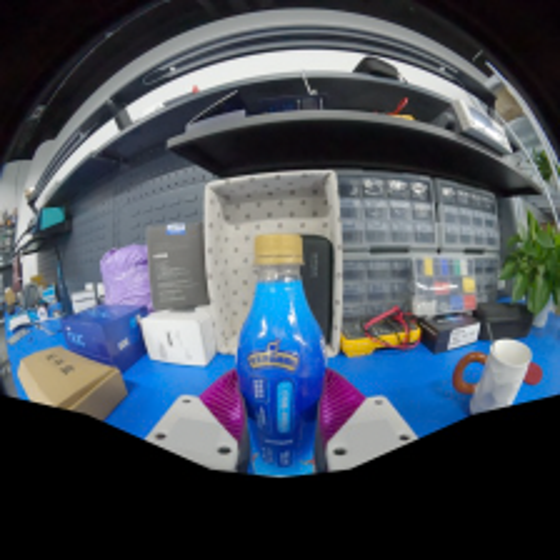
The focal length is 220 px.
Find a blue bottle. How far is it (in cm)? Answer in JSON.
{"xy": [281, 353], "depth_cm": 9.7}
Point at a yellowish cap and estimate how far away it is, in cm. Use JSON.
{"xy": [271, 248], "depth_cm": 10.5}
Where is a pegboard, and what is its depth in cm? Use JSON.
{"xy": [161, 188], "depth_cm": 64.6}
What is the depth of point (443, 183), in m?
0.392
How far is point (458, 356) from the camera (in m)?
0.296
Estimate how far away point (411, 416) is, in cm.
19.9
